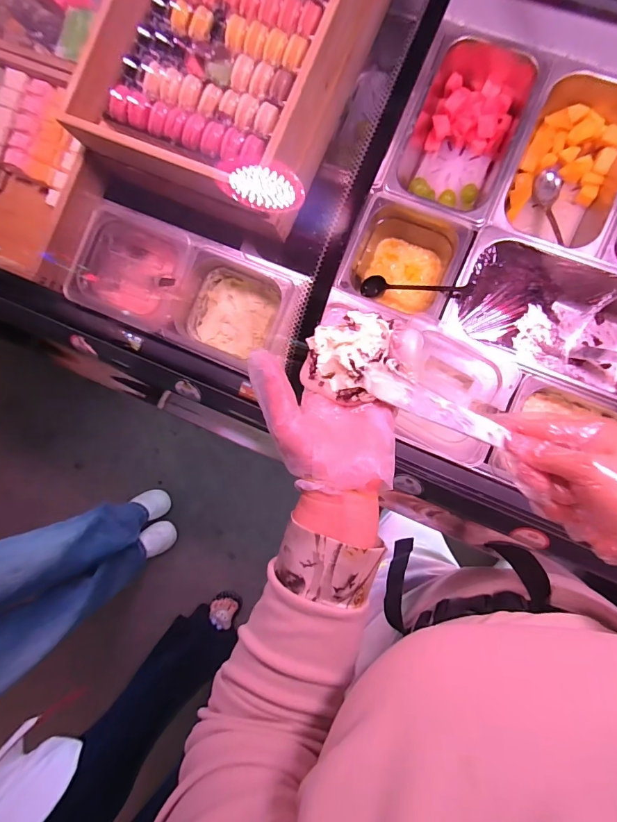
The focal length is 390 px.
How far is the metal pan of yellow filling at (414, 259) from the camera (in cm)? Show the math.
Edges: (353, 234), (458, 275)
Real size ~ 17.6 cm
Apparent size = sqrt((458 - 353)**2 + (275 - 234)**2) = 113 px
Distance = focal length * real size / apparent size = 390 * 17.6 / 113 = 60.7 cm
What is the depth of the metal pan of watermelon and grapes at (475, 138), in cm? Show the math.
Edges: (496, 42), (432, 204)
Real size ~ 27.4 cm
Apparent size = sqrt((496 - 432)**2 + (204 - 42)**2) = 174 px
Distance = focal length * real size / apparent size = 390 * 27.4 / 174 = 61.4 cm
